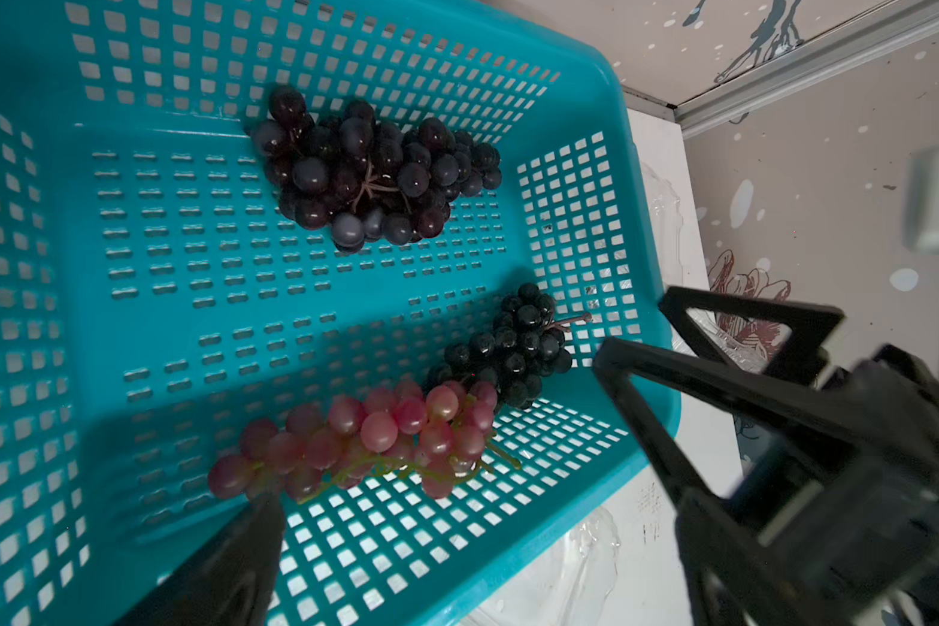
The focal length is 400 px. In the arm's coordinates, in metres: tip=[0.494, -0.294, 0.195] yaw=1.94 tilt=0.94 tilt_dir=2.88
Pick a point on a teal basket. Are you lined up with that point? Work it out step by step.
Teal basket: at (126, 311)
Where the gripper would land if it went straight down: (299, 444)
Offset right in the picture ≈ -0.076 m
Offset up in the picture ≈ 0.058 m
Picture right, in the arm's axes = (cos(yaw), sin(yaw)) = (cos(1.94), sin(1.94)) = (-0.361, 0.933)
Picture up, in the arm's axes = (-sin(yaw), cos(yaw)) = (-0.933, -0.361)
Move = offset right · picture right + offset up · picture up = -0.076 · (-0.361, 0.933) + 0.058 · (-0.933, -0.361) = (-0.027, -0.092) m
Goal = tip + move = (0.494, -0.294) + (-0.027, -0.092) = (0.467, -0.386) m
Length of the move = √((-0.027)² + (-0.092)²) = 0.096 m
Lined up (within 0.02 m)? 0.096 ≥ 0.02, so no
